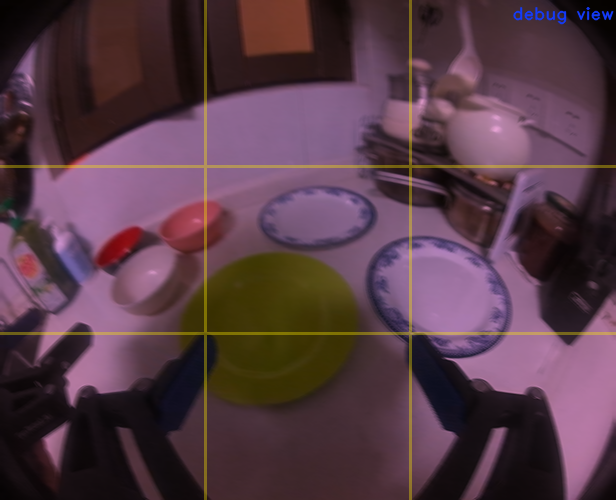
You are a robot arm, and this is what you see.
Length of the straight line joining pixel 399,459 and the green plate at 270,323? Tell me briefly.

Close to 20.9 centimetres.

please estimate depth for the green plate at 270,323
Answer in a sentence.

I'd say 27.4 centimetres.

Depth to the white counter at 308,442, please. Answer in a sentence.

The white counter at 308,442 sits about 17.4 centimetres away.

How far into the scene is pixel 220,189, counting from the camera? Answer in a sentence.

The camera is 46.2 centimetres from pixel 220,189.

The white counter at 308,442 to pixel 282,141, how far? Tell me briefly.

Straight line: 51.2 centimetres.

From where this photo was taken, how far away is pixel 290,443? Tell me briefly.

Roughly 17.4 centimetres.

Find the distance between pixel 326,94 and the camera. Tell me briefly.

About 41.6 centimetres from the camera.

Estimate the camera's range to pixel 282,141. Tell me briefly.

About 45.2 centimetres.

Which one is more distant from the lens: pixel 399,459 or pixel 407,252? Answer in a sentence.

Pixel 407,252 is the farther one.

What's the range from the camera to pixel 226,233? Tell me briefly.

Somewhere near 43.2 centimetres.

